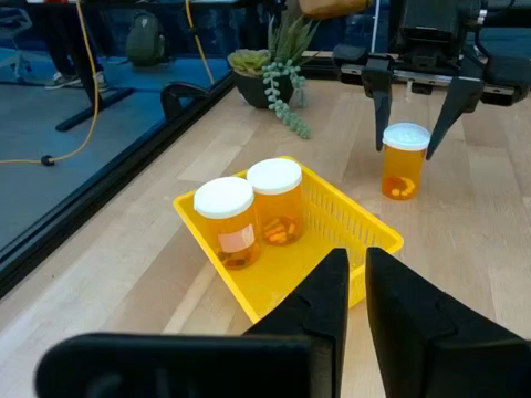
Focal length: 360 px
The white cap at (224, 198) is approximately 0.045 m in width.
